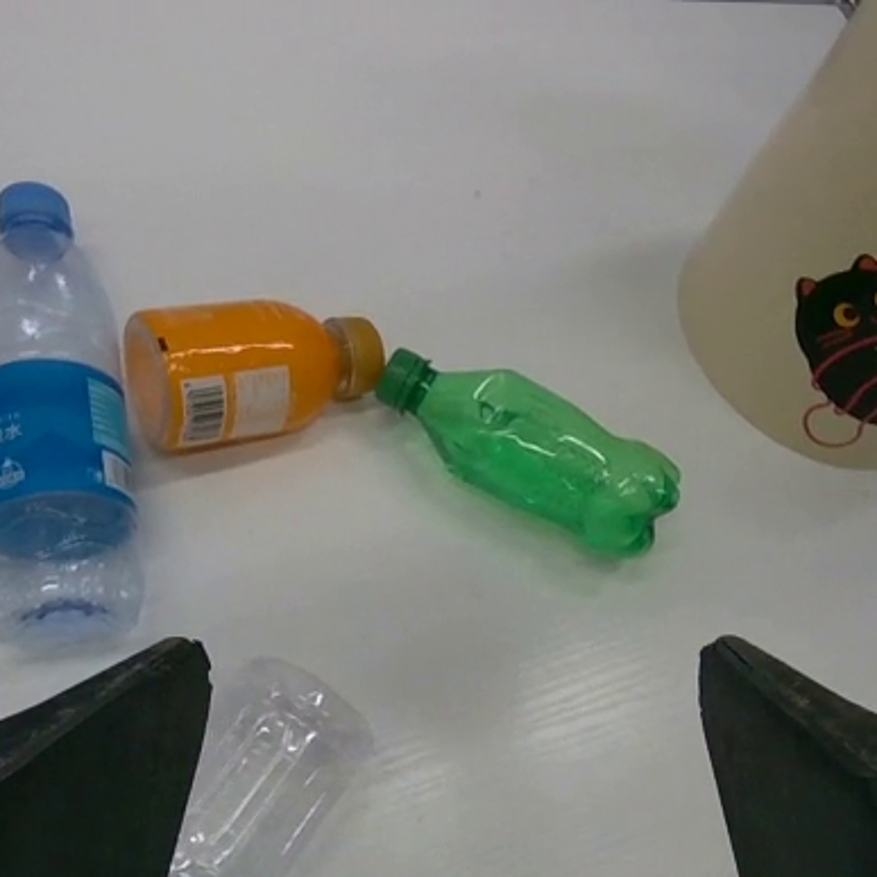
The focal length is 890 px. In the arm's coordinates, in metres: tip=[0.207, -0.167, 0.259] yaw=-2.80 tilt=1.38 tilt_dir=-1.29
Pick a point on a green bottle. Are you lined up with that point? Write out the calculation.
Green bottle: at (511, 436)
Spot straight below the gripper: (308, 870)
Gap right in the image: about 0.077 m
Gap up in the image: about 0.198 m
Image right, in the arm's axes = (cos(yaw), sin(yaw)) = (cos(-2.80), sin(-2.80)) = (-0.942, -0.335)
Image up, in the arm's axes = (-sin(yaw), cos(yaw)) = (0.335, -0.942)
Move = gap right * image right + gap up * image up = 0.077 * (-0.942, -0.335) + 0.198 * (0.335, -0.942) = (-0.006, -0.212) m
New position = tip + move = (0.207, -0.167) + (-0.006, -0.212) = (0.201, -0.379) m
Length of the move = sqrt((-0.006)^2 + (-0.212)^2) = 0.212 m
Lined up (within 0.02 m)? 0.212 >= 0.02, so no
